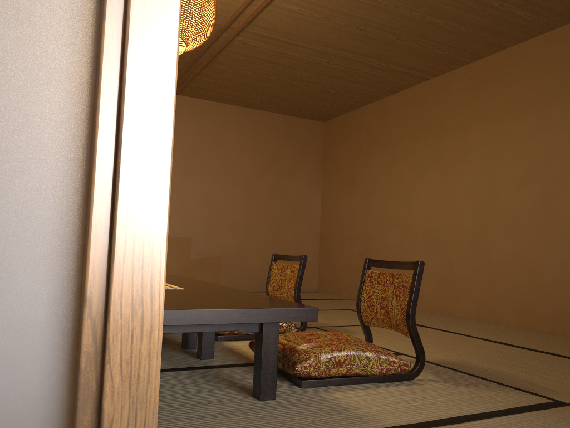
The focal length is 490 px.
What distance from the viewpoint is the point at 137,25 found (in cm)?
23

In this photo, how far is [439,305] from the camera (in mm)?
5038

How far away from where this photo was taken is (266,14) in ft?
13.3

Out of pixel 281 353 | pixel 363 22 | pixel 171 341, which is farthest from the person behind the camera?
pixel 363 22

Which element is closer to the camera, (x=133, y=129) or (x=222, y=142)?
(x=133, y=129)

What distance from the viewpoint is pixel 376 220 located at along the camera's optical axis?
605 cm

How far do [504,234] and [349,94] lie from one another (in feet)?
8.48

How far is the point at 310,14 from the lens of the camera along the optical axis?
159 inches

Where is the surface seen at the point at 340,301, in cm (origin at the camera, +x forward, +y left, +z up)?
(593, -67, -93)

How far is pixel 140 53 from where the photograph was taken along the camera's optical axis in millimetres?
232

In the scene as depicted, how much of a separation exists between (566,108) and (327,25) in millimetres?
2069

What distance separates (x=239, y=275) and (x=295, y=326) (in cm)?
349

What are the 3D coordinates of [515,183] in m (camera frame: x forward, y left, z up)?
(4.33, -2.03, 0.35)

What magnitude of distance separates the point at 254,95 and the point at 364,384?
4.72m

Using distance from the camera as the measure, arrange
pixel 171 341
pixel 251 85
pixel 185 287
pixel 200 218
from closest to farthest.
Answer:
pixel 185 287 < pixel 171 341 < pixel 251 85 < pixel 200 218

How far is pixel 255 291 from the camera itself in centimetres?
672

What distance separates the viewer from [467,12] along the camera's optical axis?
3882mm

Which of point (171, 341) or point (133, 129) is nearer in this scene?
point (133, 129)

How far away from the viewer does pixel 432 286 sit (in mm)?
5137

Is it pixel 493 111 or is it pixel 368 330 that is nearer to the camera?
pixel 368 330

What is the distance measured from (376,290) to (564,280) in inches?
85.0

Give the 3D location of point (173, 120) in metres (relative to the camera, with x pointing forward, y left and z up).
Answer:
(0.24, 0.05, 0.05)

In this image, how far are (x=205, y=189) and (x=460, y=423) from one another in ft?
16.9
